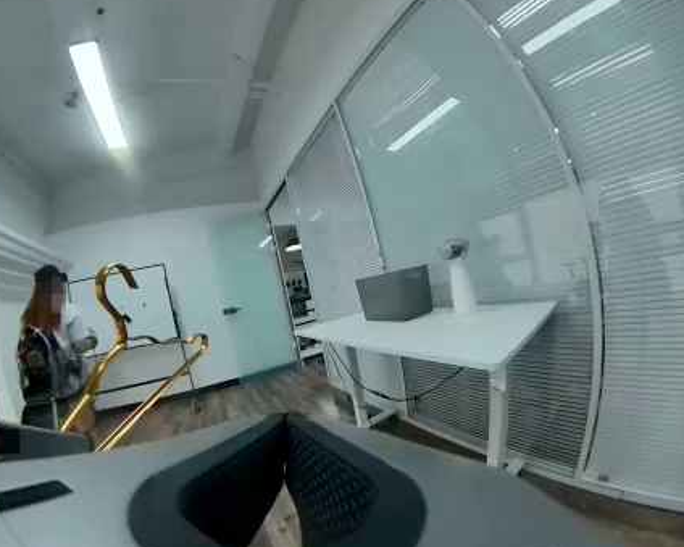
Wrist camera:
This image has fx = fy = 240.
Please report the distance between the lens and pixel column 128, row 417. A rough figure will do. 1.9 meters
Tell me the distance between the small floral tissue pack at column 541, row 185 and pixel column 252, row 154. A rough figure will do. not in frame
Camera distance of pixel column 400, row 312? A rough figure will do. 1.2 meters
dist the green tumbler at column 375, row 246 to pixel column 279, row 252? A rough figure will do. no green tumbler in this image
